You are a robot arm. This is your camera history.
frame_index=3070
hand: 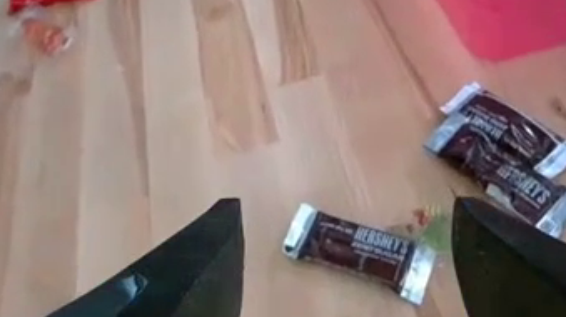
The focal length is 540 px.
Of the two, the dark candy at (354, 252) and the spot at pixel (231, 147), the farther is the spot at pixel (231, 147).
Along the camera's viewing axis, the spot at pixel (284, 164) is 340 mm out.
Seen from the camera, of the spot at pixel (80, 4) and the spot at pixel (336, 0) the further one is the spot at pixel (80, 4).
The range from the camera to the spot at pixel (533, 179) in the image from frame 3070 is 285 mm.
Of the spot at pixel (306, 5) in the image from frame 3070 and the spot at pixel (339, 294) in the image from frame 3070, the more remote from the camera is the spot at pixel (306, 5) in the image from frame 3070.
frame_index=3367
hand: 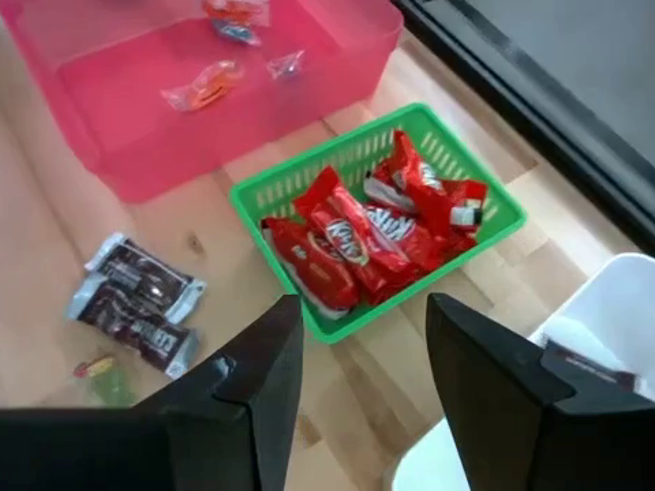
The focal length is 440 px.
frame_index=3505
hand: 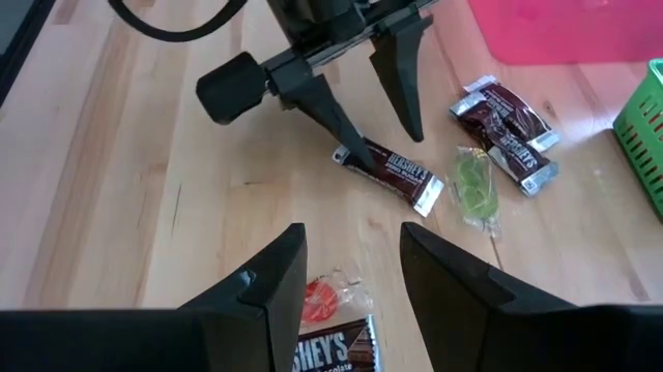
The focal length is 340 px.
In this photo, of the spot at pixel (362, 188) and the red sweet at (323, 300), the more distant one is the spot at pixel (362, 188).
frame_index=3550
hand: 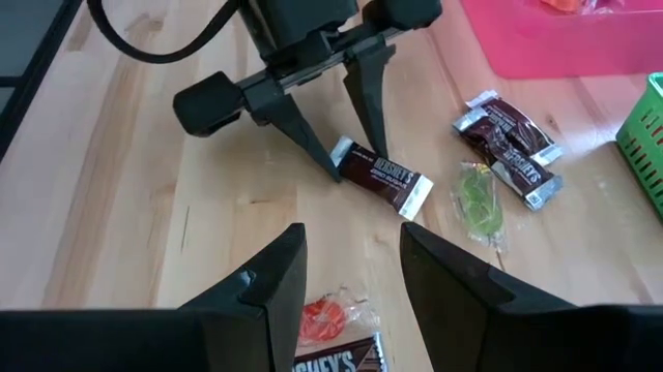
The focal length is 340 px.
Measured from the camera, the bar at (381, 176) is 240 mm away.
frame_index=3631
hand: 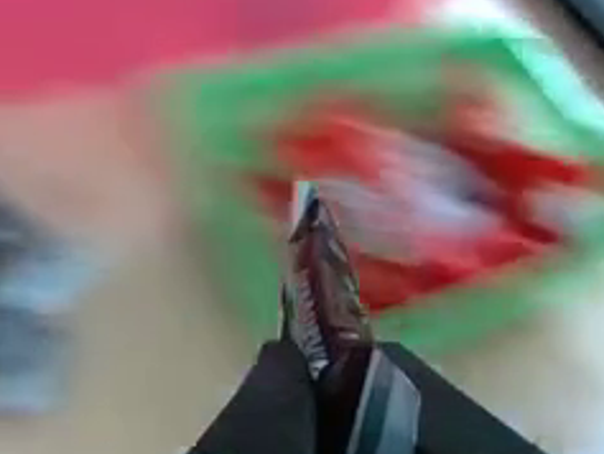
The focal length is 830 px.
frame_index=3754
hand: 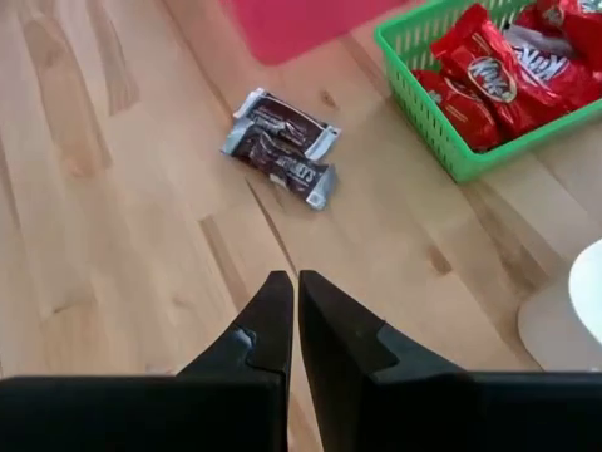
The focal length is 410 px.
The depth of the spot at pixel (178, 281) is 272 mm.
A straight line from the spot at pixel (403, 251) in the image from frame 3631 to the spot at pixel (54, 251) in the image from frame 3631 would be 120 mm long.
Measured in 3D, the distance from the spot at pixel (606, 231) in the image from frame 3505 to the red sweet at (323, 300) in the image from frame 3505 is 197 mm.
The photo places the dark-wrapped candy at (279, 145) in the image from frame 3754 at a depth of 290 mm.
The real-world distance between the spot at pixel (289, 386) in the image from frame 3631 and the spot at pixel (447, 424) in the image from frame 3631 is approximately 18 mm.
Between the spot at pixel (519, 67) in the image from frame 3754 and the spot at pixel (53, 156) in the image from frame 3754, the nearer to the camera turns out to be the spot at pixel (519, 67) in the image from frame 3754.
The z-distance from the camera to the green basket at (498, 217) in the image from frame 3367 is 283 mm.
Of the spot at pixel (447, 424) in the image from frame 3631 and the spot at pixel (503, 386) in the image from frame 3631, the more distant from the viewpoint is the spot at pixel (503, 386) in the image from frame 3631.
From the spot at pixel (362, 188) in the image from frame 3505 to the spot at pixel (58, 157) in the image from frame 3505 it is 225 mm.
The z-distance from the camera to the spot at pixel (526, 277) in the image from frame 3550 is 215 mm.
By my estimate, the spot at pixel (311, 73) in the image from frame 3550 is 232 mm from the camera.
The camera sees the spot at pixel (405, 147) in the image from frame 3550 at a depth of 268 mm.
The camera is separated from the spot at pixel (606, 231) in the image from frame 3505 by 226 mm.
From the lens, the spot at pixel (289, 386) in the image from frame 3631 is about 91 mm away.
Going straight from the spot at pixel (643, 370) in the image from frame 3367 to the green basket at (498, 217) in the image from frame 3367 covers 132 mm.
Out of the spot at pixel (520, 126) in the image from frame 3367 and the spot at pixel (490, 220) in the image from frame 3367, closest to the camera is the spot at pixel (490, 220) in the image from frame 3367.
